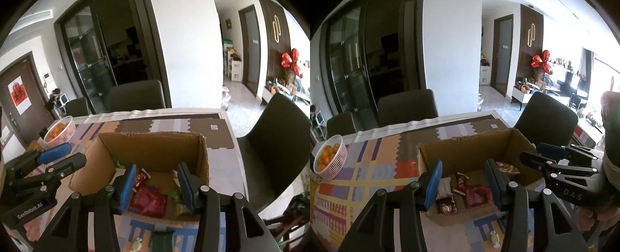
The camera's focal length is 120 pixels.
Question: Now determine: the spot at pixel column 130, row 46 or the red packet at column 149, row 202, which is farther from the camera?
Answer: the spot at pixel column 130, row 46

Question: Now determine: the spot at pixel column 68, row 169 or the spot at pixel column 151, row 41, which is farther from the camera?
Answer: the spot at pixel column 151, row 41

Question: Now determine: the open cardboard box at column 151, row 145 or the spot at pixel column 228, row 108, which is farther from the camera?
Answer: the spot at pixel column 228, row 108

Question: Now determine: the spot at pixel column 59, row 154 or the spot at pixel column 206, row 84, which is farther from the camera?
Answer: the spot at pixel column 206, row 84

